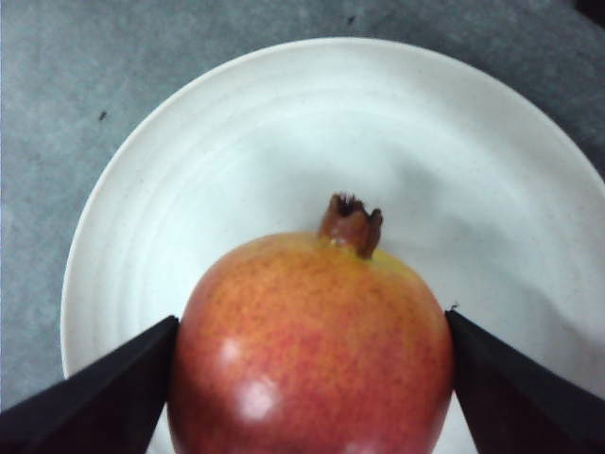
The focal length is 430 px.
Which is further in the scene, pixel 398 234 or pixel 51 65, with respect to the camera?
pixel 51 65

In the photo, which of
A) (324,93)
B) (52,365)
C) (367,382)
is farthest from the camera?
(52,365)

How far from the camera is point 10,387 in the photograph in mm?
202

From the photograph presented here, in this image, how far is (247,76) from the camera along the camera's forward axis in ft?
0.506

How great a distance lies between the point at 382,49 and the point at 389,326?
94 mm

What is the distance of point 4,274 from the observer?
20.6 cm

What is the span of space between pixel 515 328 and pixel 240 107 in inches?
4.91

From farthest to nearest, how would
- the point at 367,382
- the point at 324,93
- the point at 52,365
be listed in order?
the point at 52,365 → the point at 324,93 → the point at 367,382

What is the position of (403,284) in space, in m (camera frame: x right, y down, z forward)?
(0.021, 0.013, 0.097)

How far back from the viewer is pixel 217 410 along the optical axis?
84mm

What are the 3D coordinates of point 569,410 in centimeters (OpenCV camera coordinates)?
(4.5, 3.2, 7.5)

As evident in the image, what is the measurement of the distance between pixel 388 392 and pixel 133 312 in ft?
0.427

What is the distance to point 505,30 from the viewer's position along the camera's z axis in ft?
0.503

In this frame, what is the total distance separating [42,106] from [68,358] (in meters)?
0.119

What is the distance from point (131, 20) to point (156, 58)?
2.3 centimetres

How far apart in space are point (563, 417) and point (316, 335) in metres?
0.044

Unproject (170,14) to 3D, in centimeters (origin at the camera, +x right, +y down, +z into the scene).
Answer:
(-6.1, -9.2, 18.8)

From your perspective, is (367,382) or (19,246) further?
(19,246)

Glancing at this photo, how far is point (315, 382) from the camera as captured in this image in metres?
0.082

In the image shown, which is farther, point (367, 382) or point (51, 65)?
point (51, 65)

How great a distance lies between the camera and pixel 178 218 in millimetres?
176

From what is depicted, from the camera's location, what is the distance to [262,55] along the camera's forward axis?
0.492ft

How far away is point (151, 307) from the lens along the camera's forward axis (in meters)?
0.180
